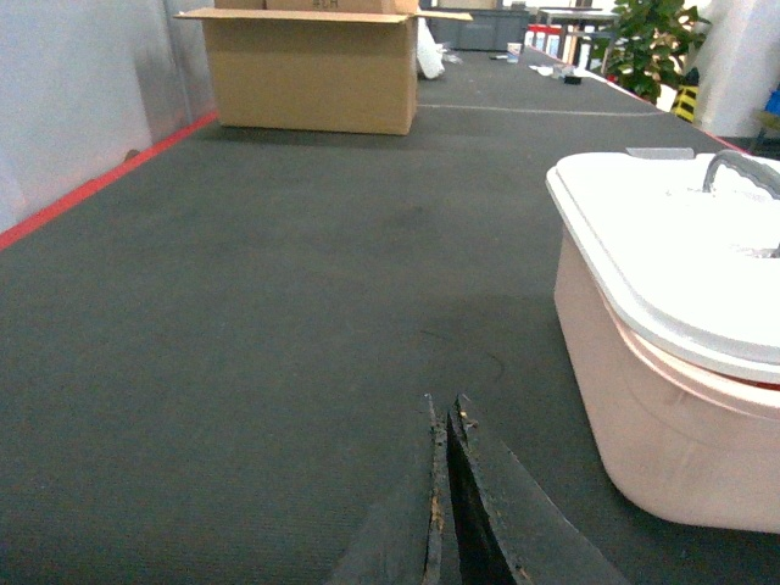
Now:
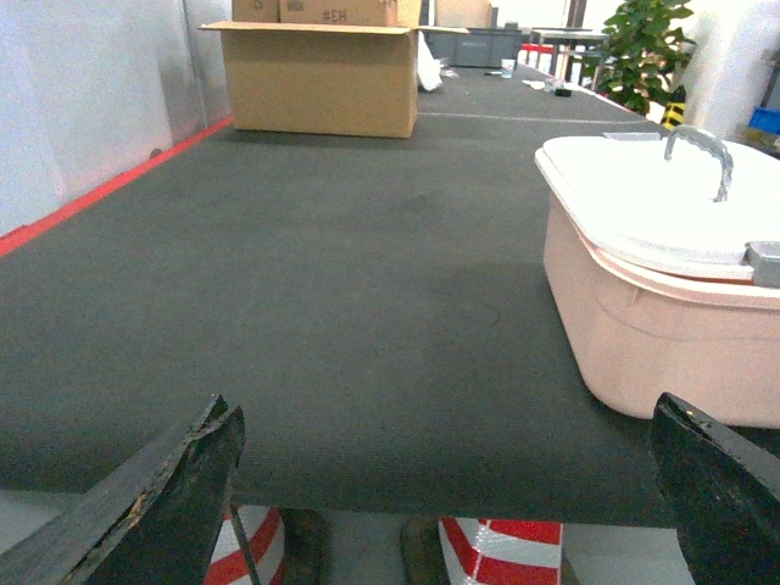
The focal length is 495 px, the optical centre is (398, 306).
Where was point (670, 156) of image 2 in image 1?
[712, 188]
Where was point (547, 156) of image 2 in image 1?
[562, 182]
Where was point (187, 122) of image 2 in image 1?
[168, 118]
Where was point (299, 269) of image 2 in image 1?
[275, 304]
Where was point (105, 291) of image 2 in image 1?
[50, 335]
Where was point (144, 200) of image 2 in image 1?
[111, 214]
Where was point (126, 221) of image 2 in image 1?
[87, 241]
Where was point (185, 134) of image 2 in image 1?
[166, 132]
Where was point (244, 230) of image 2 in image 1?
[217, 253]
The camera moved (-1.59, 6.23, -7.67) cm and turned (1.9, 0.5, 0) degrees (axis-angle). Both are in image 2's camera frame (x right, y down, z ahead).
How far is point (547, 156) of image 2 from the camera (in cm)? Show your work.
Match in image 1: (562, 182)
Lens distortion: small
Without the rotation = (562, 182) rotated by (-1.9, -0.5, 0) degrees = (556, 200)
Parallax in y = 200 − 156 = 44 px
Pixels from centre = 200 − 306 = -106 px
Depth = (focal length × move down − pixels from centre × move ahead) ÷ parallax = (495 × 6.23 − (-106) × (-7.67)) ÷ 44 = (3083.85 − 813.02) ÷ 44 = 2270.83 ÷ 44 = 51.6 cm
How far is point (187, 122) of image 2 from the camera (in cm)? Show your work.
Match in image 1: (168, 118)
Lens distortion: small
Without the rotation = (168, 118) rotated by (-1.9, -0.5, 0) degrees = (166, 136)
Parallax in x = 166 − 187 = -21 px
Pixels from centre = 166 − 398 = -232 px
Depth = (focal length × move right − pixels from centre × move ahead) ÷ parallax = (495 × (-1.59) − (-232) × (-7.67)) ÷ (-21) = (-787.05 − 1779.44) ÷ (-21) = -2566.49 ÷ (-21) = 122.2 cm
